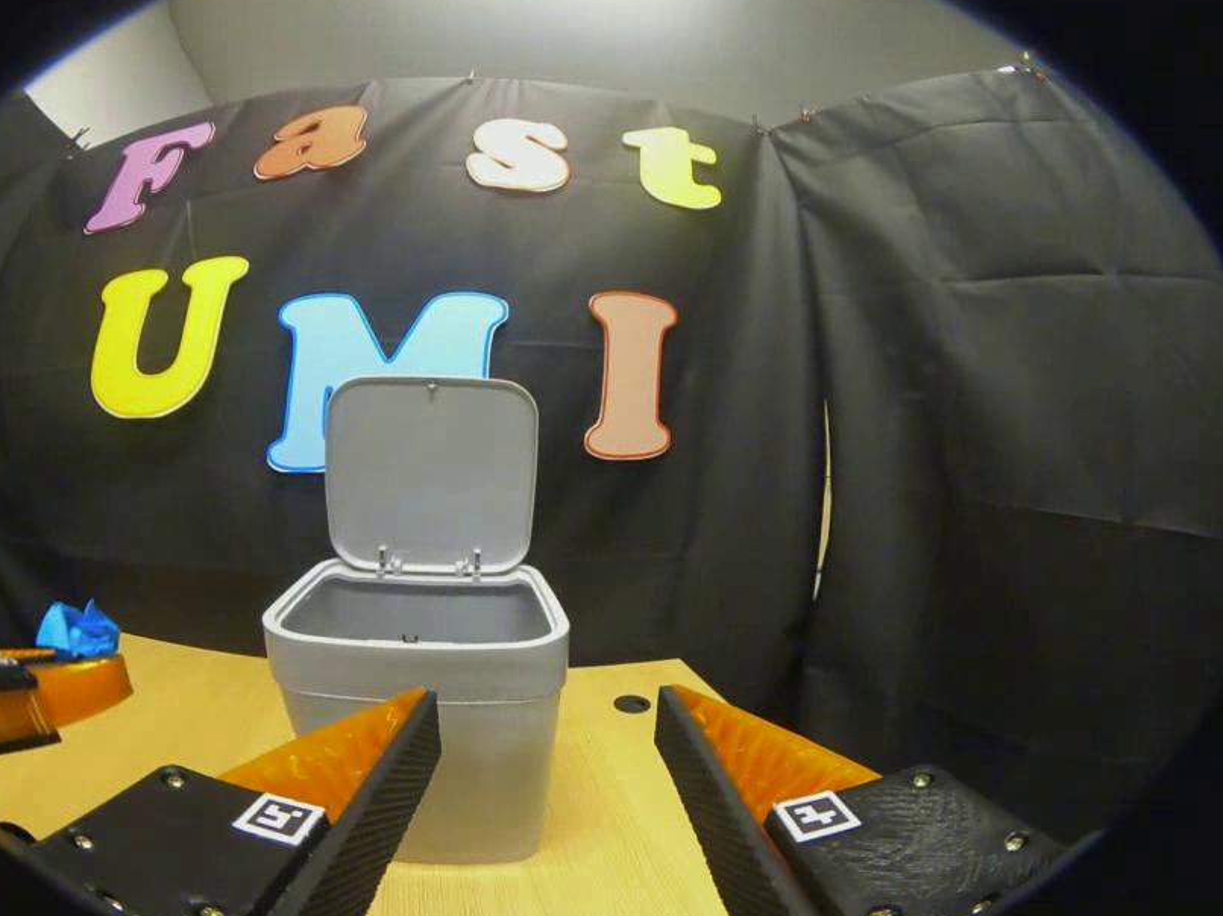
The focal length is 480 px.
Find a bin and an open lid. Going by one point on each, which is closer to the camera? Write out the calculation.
Bin: pixel (475, 756), depth: about 27.6 cm
Open lid: pixel (428, 470), depth: about 42.6 cm
Comparison: 27.6 < 42.6
Closer to the camera: bin
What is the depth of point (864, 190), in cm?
55.5
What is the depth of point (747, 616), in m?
0.816
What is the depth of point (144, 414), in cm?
55.7
